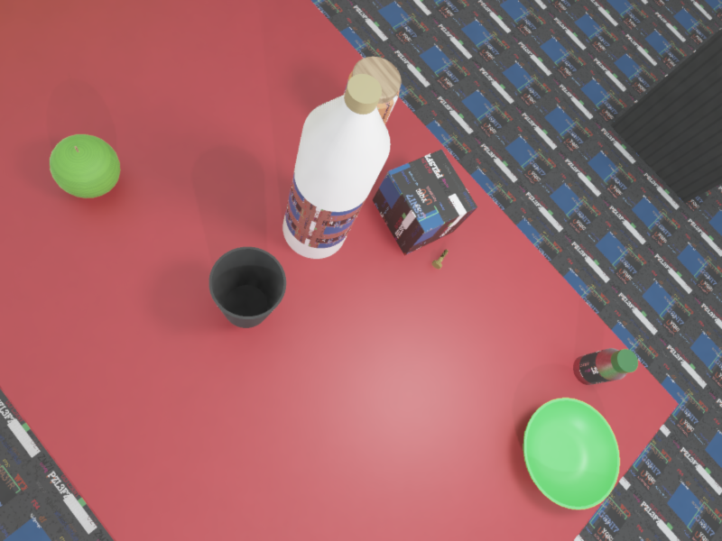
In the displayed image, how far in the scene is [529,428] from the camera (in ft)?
2.29

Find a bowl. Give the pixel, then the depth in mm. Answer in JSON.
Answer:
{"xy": [571, 453], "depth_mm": 719}

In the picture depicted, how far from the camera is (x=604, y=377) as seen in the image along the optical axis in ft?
2.33

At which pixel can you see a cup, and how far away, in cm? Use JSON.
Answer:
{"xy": [247, 285], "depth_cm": 69.5}

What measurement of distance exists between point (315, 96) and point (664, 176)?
1648mm

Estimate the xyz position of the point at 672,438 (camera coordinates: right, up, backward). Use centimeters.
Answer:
(96.3, -52.0, -165.9)

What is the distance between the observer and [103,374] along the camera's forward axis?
62.9cm

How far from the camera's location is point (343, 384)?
27.00 inches

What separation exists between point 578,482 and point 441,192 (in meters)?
0.42

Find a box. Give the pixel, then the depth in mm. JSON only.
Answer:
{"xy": [423, 201], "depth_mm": 694}

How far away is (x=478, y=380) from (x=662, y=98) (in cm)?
154.5

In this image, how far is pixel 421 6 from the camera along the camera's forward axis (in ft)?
6.53

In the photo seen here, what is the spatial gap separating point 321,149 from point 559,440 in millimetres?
506

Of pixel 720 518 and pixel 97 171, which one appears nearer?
pixel 97 171

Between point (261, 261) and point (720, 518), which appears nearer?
point (261, 261)

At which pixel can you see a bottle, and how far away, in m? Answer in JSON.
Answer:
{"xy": [336, 169], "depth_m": 0.509}

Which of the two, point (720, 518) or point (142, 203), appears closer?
point (142, 203)

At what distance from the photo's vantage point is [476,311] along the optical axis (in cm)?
75.9

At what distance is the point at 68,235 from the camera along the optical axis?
26.36 inches

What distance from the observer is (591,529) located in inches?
59.65

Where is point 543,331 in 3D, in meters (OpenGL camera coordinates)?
(0.263, -0.088, -0.772)
